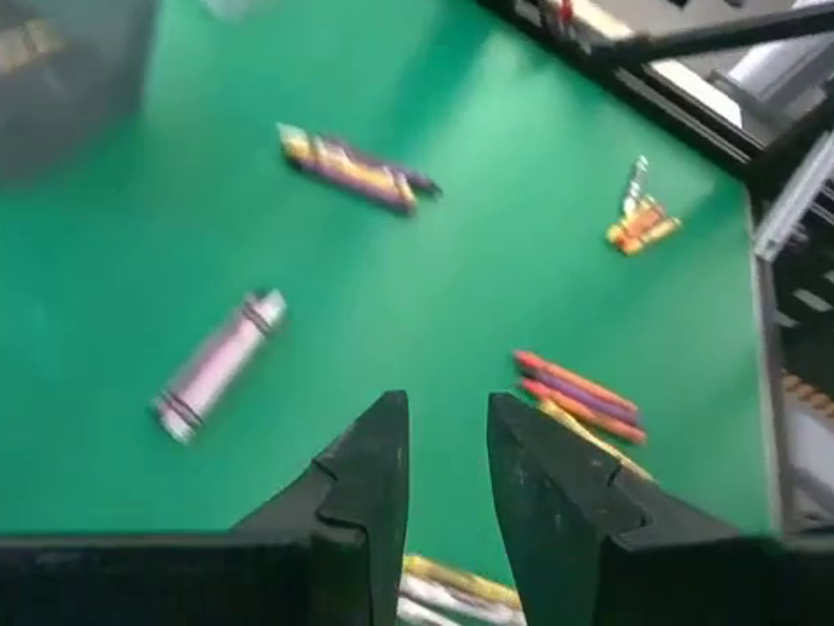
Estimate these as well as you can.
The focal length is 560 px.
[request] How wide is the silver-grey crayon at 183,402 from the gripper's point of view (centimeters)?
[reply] roughly 2.3 cm
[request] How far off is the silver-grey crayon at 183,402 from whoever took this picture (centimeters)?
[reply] roughly 25.9 cm
